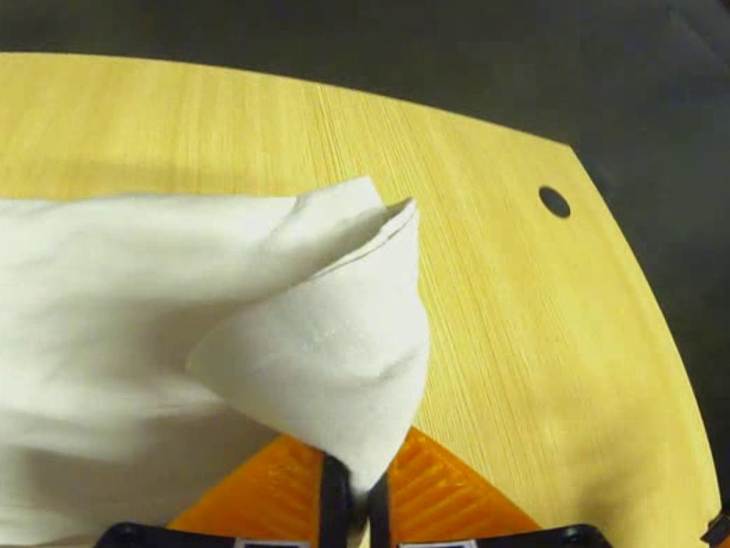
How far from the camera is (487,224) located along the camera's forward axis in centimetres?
44.1

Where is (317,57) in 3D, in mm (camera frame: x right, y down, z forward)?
(-45, -232, 374)

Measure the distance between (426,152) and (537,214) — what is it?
6.05 inches

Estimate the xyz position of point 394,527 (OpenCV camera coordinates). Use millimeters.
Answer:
(6, 62, 81)

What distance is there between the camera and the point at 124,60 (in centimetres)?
32.6

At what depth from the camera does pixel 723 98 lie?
428mm

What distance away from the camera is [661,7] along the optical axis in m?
0.309

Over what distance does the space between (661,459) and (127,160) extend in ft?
2.037

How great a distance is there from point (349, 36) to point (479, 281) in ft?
0.925

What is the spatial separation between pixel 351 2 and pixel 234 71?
6.13 inches

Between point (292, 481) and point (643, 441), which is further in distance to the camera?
point (643, 441)

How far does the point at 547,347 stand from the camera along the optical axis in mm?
384

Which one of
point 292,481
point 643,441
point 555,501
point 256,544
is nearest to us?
point 256,544

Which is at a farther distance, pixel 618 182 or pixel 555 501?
pixel 618 182

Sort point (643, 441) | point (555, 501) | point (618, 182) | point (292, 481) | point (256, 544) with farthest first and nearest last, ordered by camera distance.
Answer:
point (618, 182) → point (643, 441) → point (555, 501) → point (292, 481) → point (256, 544)

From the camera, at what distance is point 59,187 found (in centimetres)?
28.3

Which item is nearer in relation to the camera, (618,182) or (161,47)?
(161,47)

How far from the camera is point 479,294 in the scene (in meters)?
0.387

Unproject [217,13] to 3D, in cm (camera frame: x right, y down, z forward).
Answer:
(-12.6, -24.9, 30.2)

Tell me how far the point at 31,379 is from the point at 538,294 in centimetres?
41.8

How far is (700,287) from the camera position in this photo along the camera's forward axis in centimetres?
56.9

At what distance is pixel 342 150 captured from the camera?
0.418 metres

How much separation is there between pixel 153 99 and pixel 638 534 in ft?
2.251
